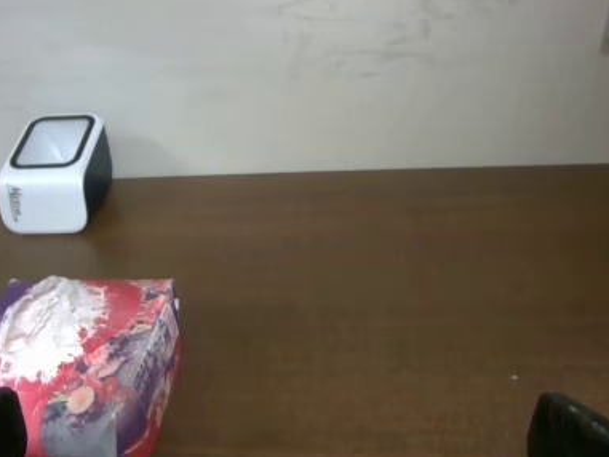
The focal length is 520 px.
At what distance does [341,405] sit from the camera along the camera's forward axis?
31.5cm

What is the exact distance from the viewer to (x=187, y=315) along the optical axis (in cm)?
39.3

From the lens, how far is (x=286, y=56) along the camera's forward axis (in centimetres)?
56.7

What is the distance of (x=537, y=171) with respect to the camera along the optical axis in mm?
612

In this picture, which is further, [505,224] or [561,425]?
[505,224]

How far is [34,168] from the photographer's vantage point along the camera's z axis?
49.6 cm

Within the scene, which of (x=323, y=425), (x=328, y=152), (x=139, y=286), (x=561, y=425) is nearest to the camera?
(x=561, y=425)

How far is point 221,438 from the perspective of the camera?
29.4 centimetres

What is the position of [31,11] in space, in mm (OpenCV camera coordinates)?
(-296, -234, 540)

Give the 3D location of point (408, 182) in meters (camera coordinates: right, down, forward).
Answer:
(0.117, -0.052, 0.596)

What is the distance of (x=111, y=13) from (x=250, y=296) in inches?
13.89

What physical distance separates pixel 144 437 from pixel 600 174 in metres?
0.557

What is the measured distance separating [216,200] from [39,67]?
254 mm

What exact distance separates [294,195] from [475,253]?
0.204 meters

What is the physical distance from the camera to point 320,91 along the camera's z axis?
1.925 ft

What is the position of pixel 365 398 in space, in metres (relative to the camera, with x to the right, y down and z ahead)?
(0.037, 0.104, 0.319)

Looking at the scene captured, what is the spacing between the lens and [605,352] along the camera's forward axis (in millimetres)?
353

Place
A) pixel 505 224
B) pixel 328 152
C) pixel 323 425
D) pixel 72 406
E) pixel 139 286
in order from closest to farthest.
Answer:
pixel 72 406 < pixel 323 425 < pixel 139 286 < pixel 505 224 < pixel 328 152

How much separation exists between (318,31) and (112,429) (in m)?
0.452

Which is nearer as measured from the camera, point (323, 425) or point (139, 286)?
point (323, 425)

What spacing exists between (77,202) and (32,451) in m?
0.305

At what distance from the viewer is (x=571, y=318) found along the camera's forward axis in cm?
38.2

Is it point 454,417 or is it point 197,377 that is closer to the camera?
point 454,417
